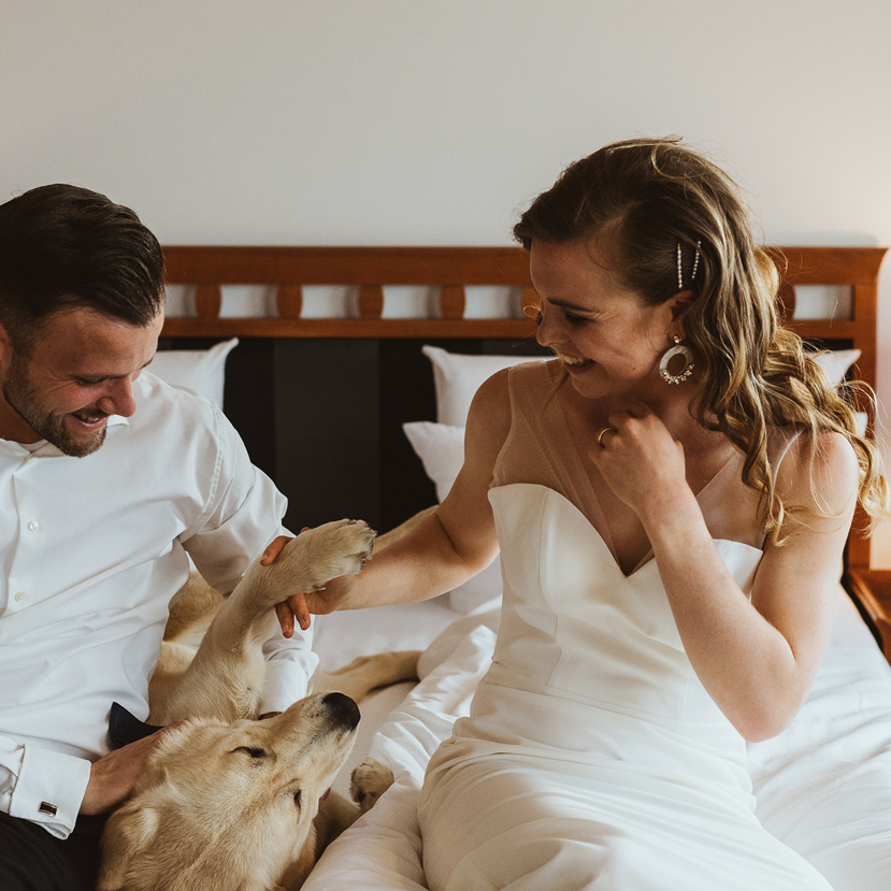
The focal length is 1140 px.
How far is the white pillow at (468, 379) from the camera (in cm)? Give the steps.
Edges: (423, 346), (549, 357)
True size ~ 31.8 cm
Size in the image = sqrt((549 - 423)**2 + (357 - 346)**2) = 126 px
Distance = focal length * true size / size in the image = 1140 * 31.8 / 126 = 287.7 cm
